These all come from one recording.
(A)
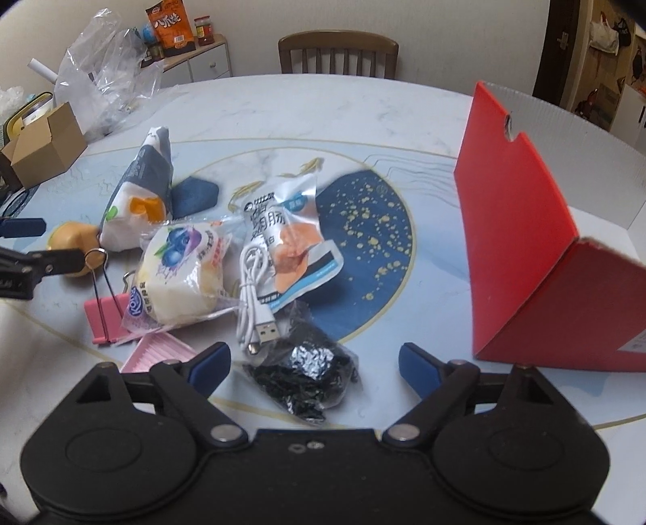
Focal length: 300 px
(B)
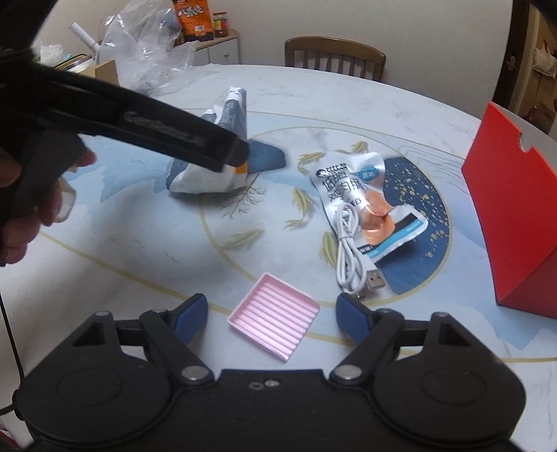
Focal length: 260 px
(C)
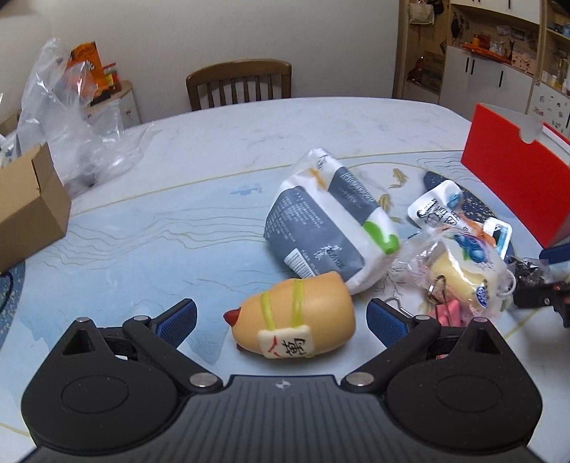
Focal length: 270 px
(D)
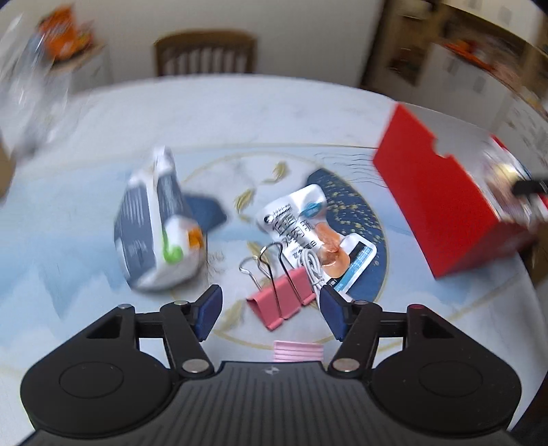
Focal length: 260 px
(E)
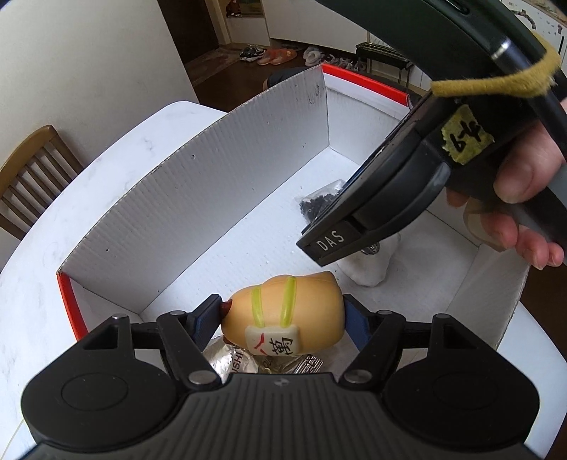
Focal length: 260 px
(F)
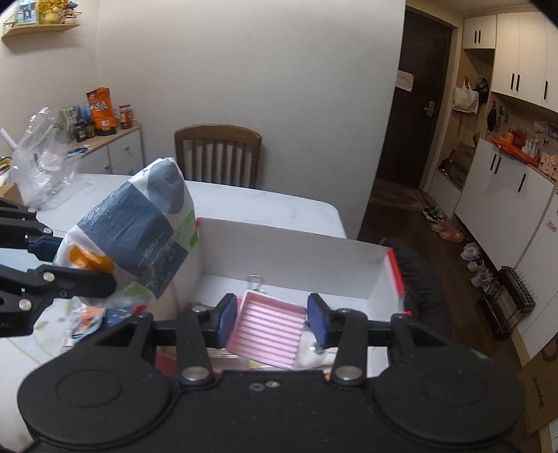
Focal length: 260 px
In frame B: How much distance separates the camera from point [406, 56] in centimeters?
The estimated depth of point [406, 56] from the camera is 84 cm.
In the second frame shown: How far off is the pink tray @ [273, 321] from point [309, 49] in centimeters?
The straight-line distance between point [309, 49] and the pink tray @ [273, 321] is 119 cm.
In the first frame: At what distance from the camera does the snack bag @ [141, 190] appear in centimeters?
The camera sees the snack bag @ [141, 190] at a depth of 20 cm.
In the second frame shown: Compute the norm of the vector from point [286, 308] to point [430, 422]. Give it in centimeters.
In the real scene, point [286, 308] and point [430, 422] are separated by 13 cm, point to point.
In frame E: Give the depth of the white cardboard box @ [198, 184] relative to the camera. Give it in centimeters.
Measured from the camera, the white cardboard box @ [198, 184] is 20 cm away.
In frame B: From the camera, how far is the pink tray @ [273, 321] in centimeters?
The range from the camera to the pink tray @ [273, 321] is 15 cm.
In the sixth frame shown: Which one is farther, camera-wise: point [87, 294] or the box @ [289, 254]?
Of the pair point [87, 294] and the box @ [289, 254], the one farther out is the box @ [289, 254].
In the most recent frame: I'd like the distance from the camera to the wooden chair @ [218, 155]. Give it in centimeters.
The image puts the wooden chair @ [218, 155] at a depth of 129 cm.
